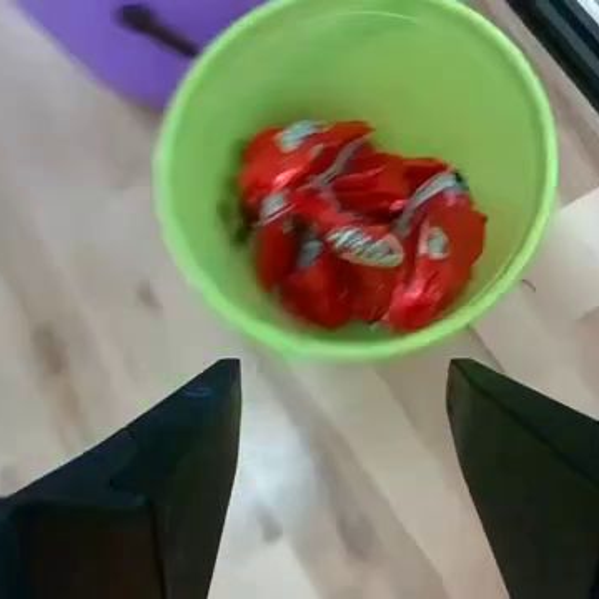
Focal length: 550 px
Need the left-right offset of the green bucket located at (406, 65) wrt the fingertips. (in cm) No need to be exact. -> Right by 3 cm.
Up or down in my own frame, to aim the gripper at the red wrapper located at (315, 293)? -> Down.
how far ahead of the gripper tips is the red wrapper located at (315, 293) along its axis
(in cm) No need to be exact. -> Roughly 16 cm.
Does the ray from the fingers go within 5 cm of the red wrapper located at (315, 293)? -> Yes.
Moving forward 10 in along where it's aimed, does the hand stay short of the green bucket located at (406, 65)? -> No.
